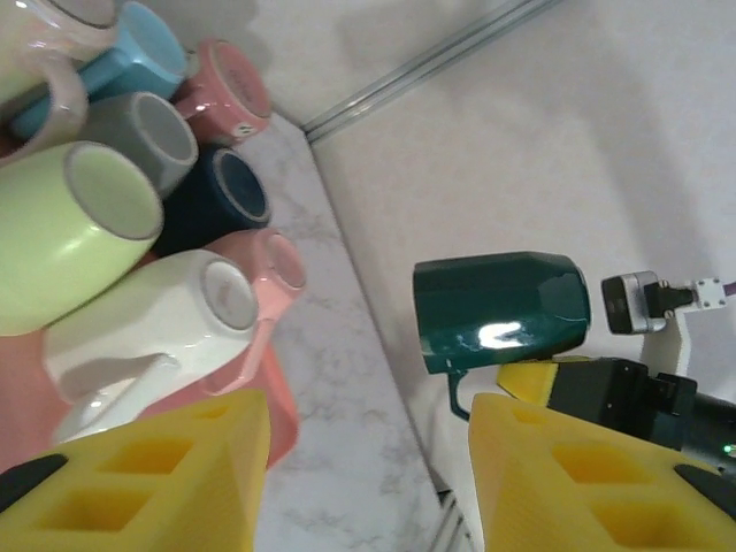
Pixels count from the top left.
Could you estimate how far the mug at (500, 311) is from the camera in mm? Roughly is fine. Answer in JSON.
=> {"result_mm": 292}
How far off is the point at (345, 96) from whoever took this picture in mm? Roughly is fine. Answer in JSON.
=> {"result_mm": 862}
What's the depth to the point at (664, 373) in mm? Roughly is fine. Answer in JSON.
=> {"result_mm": 273}
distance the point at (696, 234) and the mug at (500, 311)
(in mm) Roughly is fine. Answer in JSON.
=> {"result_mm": 560}
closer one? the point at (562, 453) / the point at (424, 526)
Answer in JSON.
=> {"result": "point at (562, 453)"}
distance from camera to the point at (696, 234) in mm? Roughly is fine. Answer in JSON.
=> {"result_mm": 668}
